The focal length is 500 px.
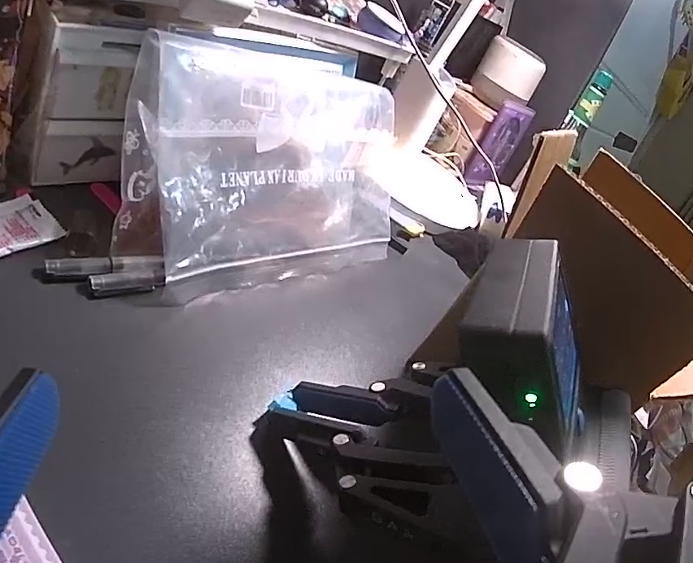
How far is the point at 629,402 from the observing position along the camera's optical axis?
22.0cm

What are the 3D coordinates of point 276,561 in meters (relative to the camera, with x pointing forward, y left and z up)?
(0.210, 0.027, -0.134)

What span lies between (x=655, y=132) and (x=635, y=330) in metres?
2.745

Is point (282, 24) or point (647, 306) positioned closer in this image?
point (647, 306)

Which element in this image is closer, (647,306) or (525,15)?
(647,306)

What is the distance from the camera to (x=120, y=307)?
0.270 metres

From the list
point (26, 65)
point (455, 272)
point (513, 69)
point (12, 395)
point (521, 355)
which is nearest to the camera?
point (12, 395)

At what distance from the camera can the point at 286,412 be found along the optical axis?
256 millimetres

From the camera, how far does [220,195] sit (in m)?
0.302

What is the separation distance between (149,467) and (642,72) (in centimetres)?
173.6

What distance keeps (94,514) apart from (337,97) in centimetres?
32.2

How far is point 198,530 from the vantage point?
0.666 feet

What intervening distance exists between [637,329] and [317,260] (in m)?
0.237

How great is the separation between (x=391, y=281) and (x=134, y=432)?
259 millimetres

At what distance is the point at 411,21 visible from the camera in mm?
638

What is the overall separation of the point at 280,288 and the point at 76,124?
0.598ft

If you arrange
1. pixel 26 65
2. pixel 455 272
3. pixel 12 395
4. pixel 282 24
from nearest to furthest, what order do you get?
pixel 12 395 < pixel 26 65 < pixel 282 24 < pixel 455 272

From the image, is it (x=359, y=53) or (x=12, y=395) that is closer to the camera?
(x=12, y=395)

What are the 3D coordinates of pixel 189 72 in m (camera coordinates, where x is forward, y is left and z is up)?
(0.265, 0.090, 0.123)

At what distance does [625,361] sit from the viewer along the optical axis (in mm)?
243

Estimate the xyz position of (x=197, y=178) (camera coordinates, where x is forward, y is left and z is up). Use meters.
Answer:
(0.285, 0.089, 0.062)

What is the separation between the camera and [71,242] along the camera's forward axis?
28.0 centimetres

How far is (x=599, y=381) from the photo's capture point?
262mm
